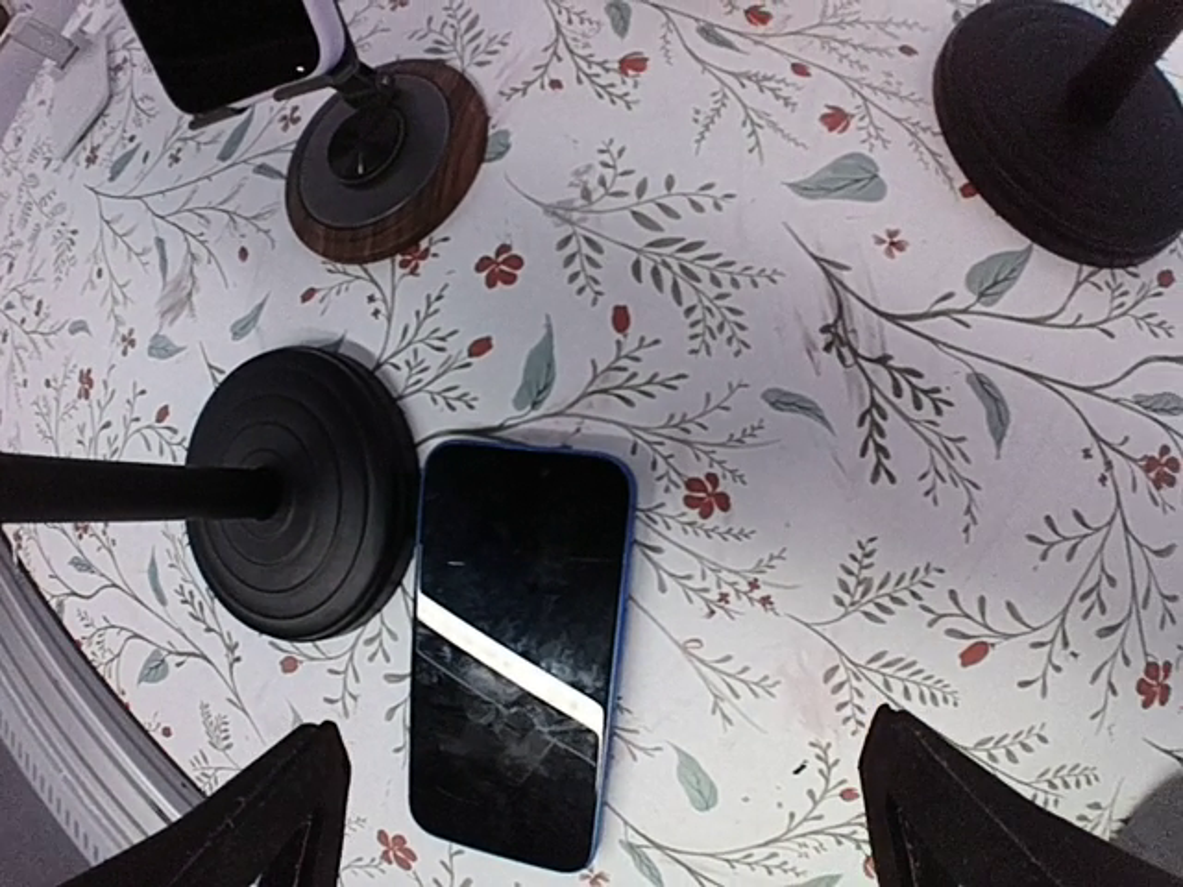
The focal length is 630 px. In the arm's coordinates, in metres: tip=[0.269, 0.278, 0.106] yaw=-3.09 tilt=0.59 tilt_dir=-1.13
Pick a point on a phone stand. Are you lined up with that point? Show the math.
Phone stand: pixel (1058, 109)
Going straight down, the gripper lands at: (677, 636)
Offset right in the picture ≈ 0.149 m
Offset up in the picture ≈ 0.170 m
Picture right, in the arm's axes = (cos(yaw), sin(yaw)) = (cos(-3.09), sin(-3.09)) = (-0.999, -0.052)
Picture up, in the arm's axes = (-sin(yaw), cos(yaw)) = (0.052, -0.999)
Move = offset right × picture right + offset up × picture up = 0.149 × (-0.999, -0.052) + 0.170 × (0.052, -0.999) = (-0.140, -0.178) m
Target = tip + move = (0.269, 0.278) + (-0.140, -0.178) = (0.129, 0.100) m
Distance to move = √((-0.140)² + (-0.178)²) = 0.226 m
Lined up (within 0.02 m)? 0.226 ≥ 0.02, so no
